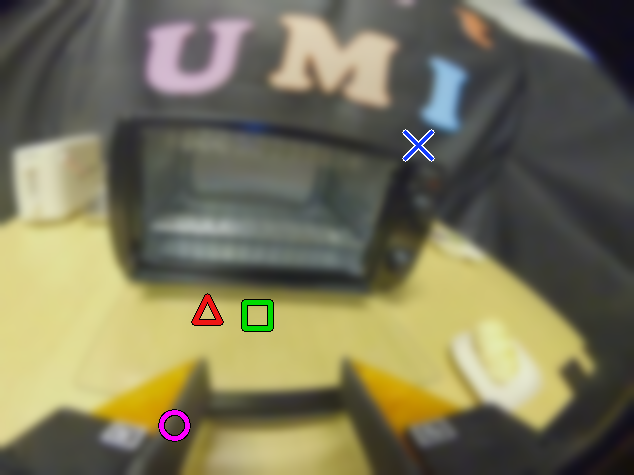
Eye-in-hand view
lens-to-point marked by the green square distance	0.254 m
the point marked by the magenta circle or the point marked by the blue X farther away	the point marked by the blue X
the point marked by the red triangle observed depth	0.242 m
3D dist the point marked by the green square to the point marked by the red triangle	0.049 m
